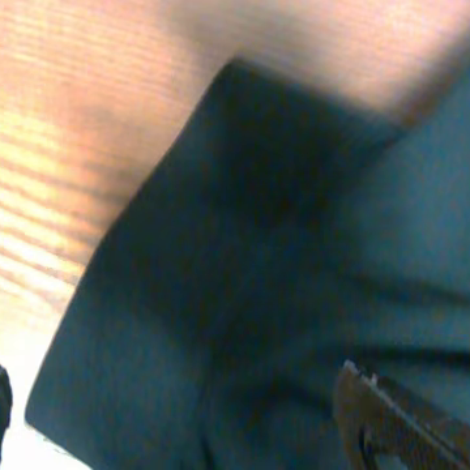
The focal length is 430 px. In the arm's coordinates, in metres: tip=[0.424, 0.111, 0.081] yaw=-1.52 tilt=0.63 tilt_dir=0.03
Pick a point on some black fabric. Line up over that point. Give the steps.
Black fabric: pixel (325, 239)
Where the gripper would land: (167, 348)
Offset right in the image ≈ 0.071 m
Offset up in the image ≈ 0.047 m
Image right, in the arm's axes = (cos(yaw), sin(yaw)) = (cos(-1.52), sin(-1.52)) = (0.051, -0.999)
Image up, in the arm's axes = (-sin(yaw), cos(yaw)) = (0.999, 0.051)
Move = offset right × image right + offset up × image up = 0.071 × (0.051, -0.999) + 0.047 × (0.999, 0.051) = (0.051, -0.069) m
Target = tip + move = (0.424, 0.111) + (0.051, -0.069) = (0.475, 0.042) m
Distance to move = √(0.051² + (-0.069)²) = 0.086 m
Lined up before the move (within 0.02 m)? 0.086 ≥ 0.02, so no
